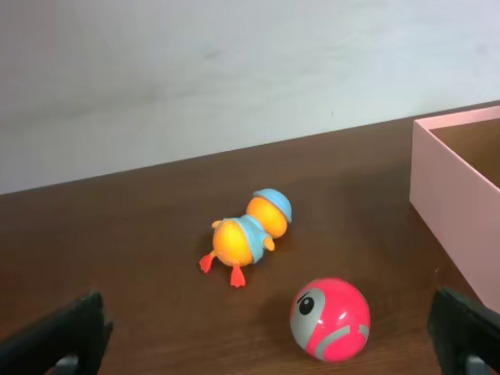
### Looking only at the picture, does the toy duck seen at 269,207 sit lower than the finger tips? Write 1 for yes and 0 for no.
0

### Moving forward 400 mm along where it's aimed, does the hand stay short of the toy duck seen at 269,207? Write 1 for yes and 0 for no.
0

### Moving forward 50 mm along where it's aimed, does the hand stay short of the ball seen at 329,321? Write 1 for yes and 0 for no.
1

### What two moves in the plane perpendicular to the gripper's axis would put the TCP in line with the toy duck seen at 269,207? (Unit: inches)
0.1 left / 4.4 down

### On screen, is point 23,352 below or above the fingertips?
below

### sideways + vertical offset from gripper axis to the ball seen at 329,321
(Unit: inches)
1.5 right / 4.2 down

